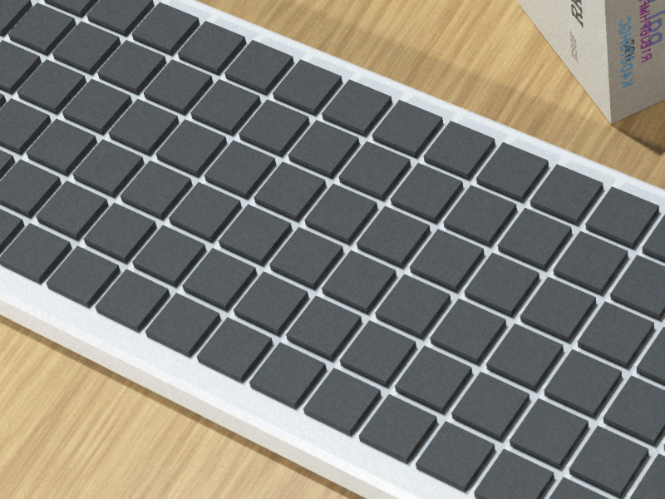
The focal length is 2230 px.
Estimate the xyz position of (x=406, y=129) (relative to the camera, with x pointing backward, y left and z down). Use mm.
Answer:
(-692, -23, -37)

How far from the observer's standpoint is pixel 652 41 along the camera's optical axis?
0.68 meters

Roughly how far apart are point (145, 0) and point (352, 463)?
0.20 metres

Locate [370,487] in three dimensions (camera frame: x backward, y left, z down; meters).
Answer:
(-0.623, -0.011, 0.067)

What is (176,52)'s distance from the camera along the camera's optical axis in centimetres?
72.9

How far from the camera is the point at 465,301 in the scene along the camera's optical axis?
0.65 meters

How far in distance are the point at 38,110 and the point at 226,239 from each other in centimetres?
8.9

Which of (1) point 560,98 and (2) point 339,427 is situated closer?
(2) point 339,427

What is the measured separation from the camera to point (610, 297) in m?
0.65

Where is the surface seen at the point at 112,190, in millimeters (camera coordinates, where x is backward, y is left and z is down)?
(-693, 68, -19)

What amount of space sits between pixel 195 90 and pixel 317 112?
0.134 feet

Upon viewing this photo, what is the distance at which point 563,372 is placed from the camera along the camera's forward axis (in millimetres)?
630

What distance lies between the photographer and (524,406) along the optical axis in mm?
628

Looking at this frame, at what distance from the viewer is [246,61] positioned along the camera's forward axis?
28.29 inches

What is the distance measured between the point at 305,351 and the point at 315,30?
14.2 centimetres

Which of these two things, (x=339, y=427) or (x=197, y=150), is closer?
(x=339, y=427)

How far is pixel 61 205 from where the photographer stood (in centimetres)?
69.2

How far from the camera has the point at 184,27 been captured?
2.400 ft

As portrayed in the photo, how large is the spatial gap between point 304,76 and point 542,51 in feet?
0.26

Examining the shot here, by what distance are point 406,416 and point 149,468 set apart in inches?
3.12

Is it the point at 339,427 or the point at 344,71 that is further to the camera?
the point at 344,71
